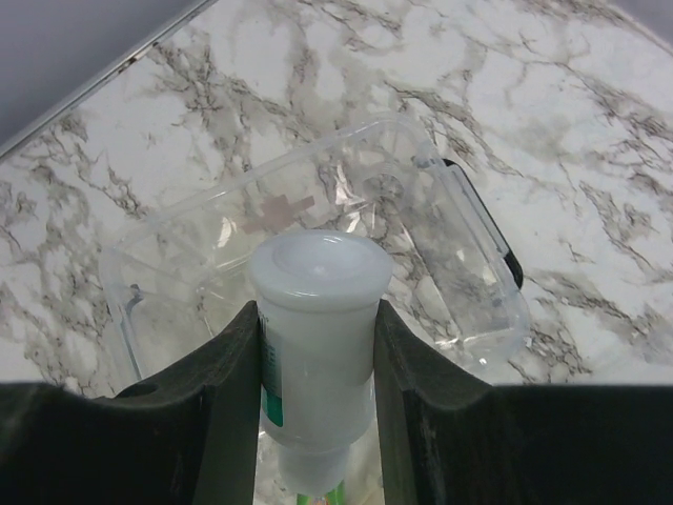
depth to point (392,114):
0.392 m
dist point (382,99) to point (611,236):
0.241 m
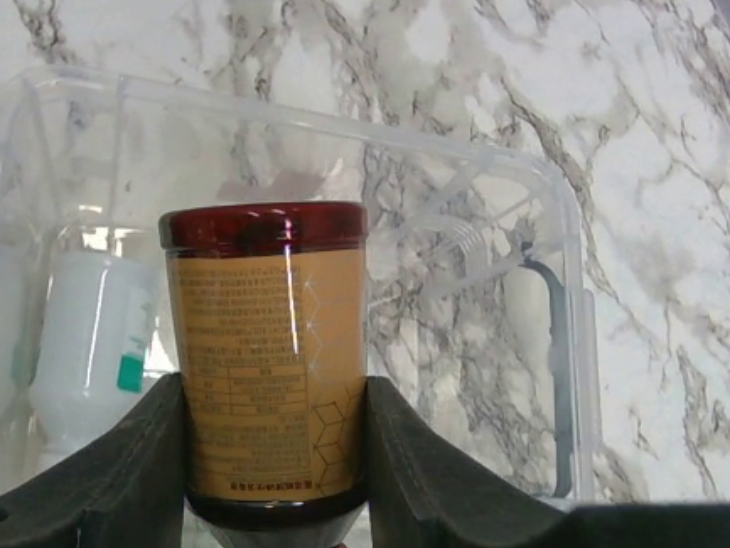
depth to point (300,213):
0.127 m
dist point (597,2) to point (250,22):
0.258 m
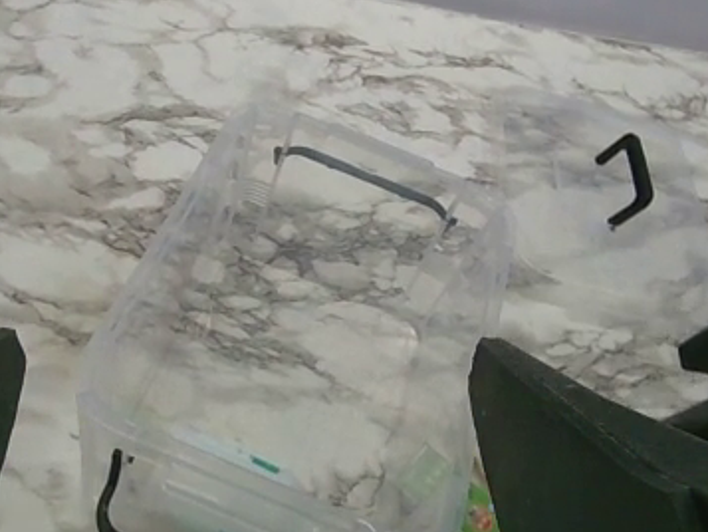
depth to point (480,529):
0.424 m
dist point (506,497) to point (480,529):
0.316 m
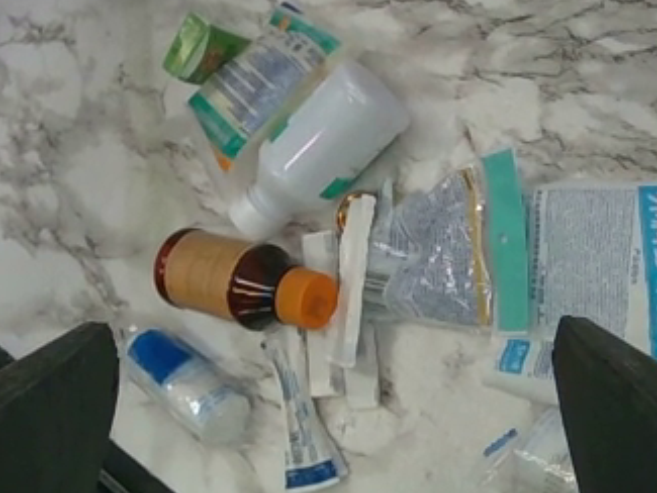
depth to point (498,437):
0.347 m
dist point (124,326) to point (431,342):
0.222 m
